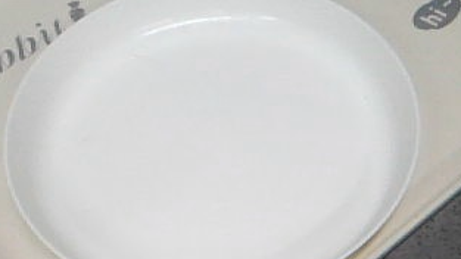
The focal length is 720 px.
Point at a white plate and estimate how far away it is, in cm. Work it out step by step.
Position in the image: (211, 137)
Endpoints: (6, 139), (417, 139)
Apparent size = 417 - 6 = 411 px
Actual size ~ 18.2 cm
Depth = focal length * actual size / apparent size = 720 * 18.2 / 411 = 31.9 cm
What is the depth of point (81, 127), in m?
0.346
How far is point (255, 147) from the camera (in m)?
0.336
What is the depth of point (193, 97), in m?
0.354
